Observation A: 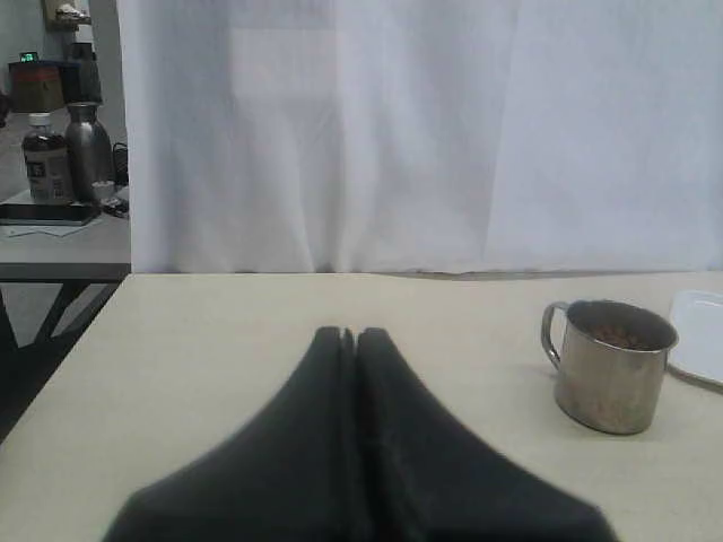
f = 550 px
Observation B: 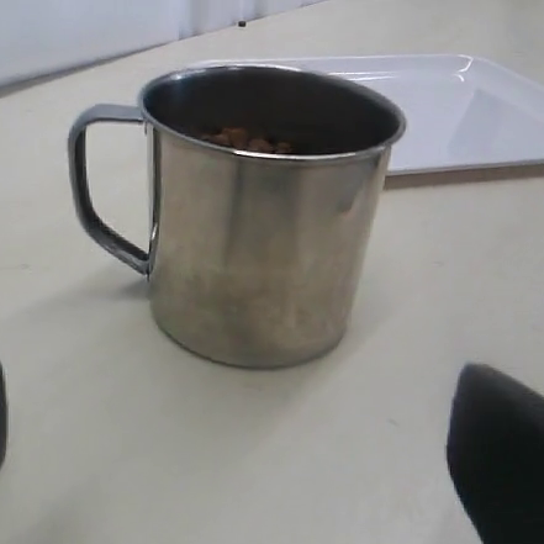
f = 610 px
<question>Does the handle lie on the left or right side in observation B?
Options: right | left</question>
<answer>left</answer>
